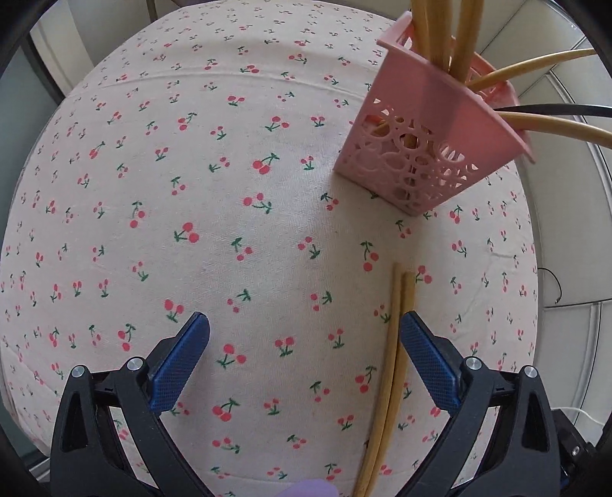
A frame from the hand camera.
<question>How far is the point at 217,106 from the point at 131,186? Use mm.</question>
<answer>approx 87 mm</answer>
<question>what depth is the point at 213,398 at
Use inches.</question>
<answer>That's 4.3 in.</answer>
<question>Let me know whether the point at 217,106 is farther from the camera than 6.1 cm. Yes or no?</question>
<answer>yes</answer>
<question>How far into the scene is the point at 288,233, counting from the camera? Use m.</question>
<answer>About 0.136 m from the camera.</answer>
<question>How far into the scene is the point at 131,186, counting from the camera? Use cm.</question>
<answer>I'd estimate 12.5 cm.</answer>
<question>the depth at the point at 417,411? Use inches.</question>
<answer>Looks like 4.9 in.</answer>
